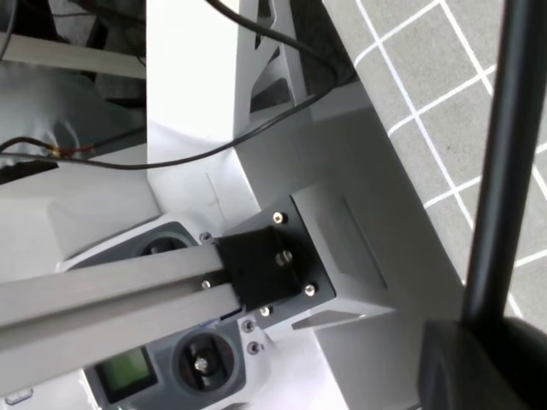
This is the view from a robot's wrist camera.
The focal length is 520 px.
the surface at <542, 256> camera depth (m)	0.263
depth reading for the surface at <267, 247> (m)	0.325
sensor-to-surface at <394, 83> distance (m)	0.297
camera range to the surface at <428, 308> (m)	0.560
